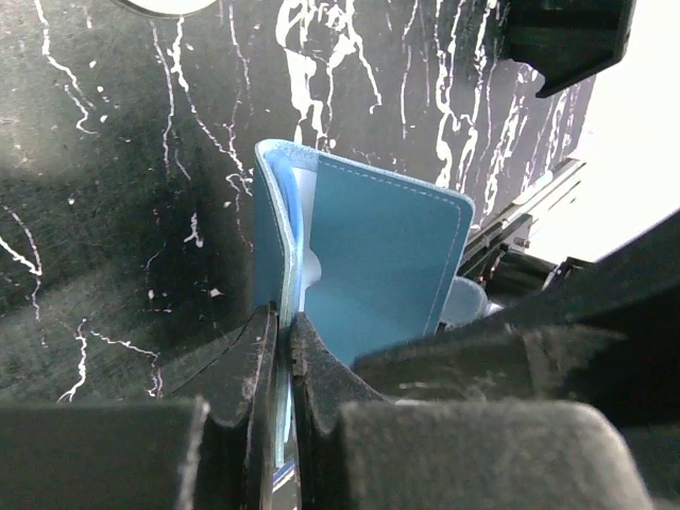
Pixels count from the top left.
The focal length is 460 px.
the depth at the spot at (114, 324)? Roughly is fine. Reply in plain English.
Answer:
17 centimeters.
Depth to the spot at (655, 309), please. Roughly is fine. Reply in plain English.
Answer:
That's 12 centimeters.
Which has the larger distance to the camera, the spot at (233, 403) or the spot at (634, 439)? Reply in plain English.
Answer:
The farther one is the spot at (634, 439).
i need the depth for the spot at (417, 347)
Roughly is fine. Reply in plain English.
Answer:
I'd say 14 centimeters.
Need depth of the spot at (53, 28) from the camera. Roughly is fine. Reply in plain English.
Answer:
It's 12 centimeters away.
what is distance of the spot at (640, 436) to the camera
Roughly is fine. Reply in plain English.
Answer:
Roughly 10 centimeters.
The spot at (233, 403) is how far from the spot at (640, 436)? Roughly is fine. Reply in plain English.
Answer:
Estimated: 9 centimeters.
